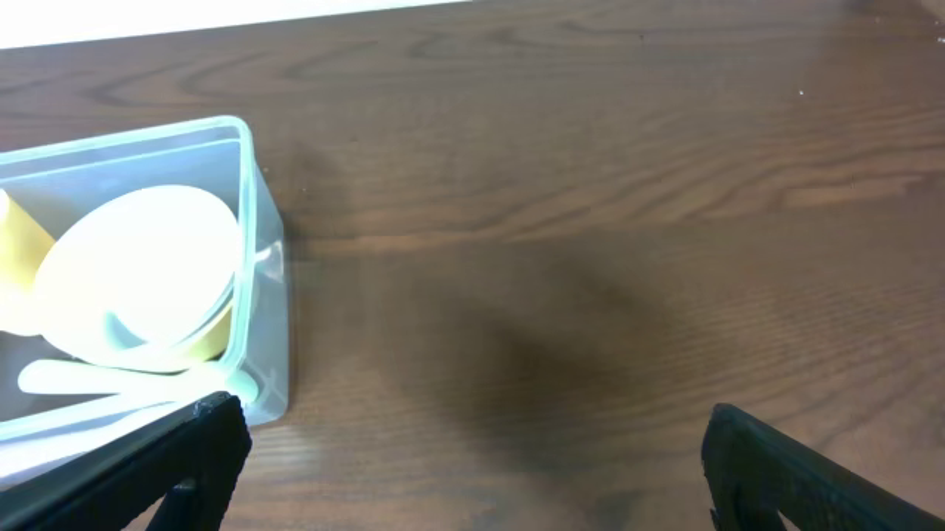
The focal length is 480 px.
Prompt: From the fingertips, how far forward (along the gripper axis) is the yellow cup at [27, 242]?
1: 0.197 m
2: 0.410 m
3: 0.853 m
Response: 1

